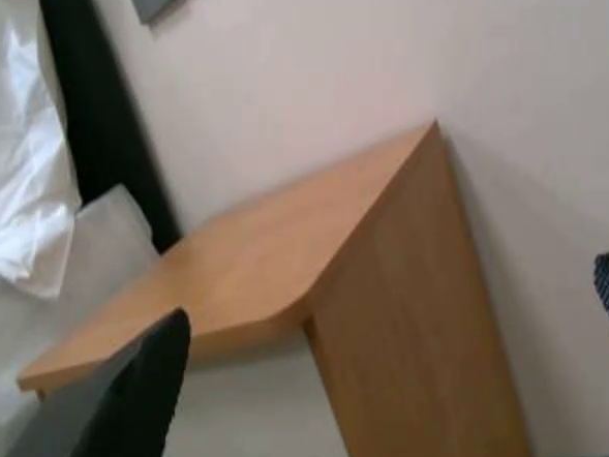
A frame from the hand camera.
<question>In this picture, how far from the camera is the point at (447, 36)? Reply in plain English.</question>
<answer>Looks like 55.1 cm.</answer>
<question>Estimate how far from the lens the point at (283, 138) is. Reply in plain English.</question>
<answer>Roughly 71.0 cm from the viewpoint.</answer>
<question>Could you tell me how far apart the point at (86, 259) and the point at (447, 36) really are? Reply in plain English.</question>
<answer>That's roughly 51.8 cm.</answer>
